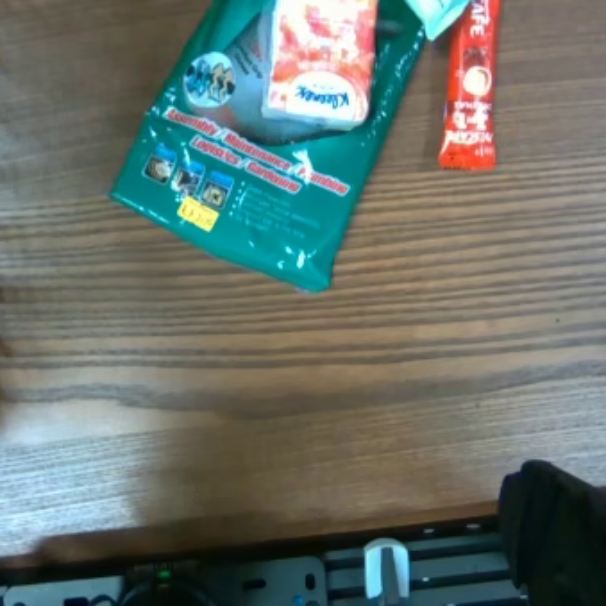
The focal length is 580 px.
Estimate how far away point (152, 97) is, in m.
0.350
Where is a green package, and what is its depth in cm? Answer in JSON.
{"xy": [247, 179], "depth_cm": 33.3}
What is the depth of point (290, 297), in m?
0.363
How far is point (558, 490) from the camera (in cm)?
8.3
